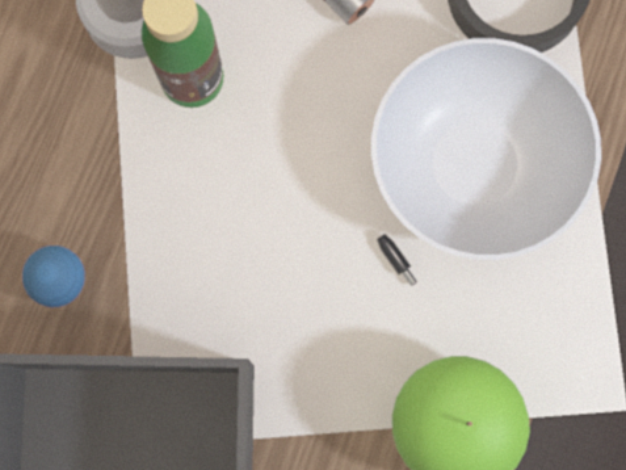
> Of pixel column 281, row 292 and pixel column 624, row 167, is the latter farther from the camera?
yes
> What is the distance between pixel column 423, row 410 and the bowl @ column 486, row 149, measured point to point, in millimetres? Number only.
187
> Compute the norm of the vector from the ball @ column 53, row 276 to pixel column 281, row 292. In millimetres, please. Number only.
147
> Give me the depth of the ball @ column 53, row 276. In millimetres, please. Number only.
730
> distance from camera to the bowl @ column 486, row 149, in millimetres? Number only.
779
> How far does pixel column 423, row 410 lie from the point of view of this shot, in millimetres? Number only.
690
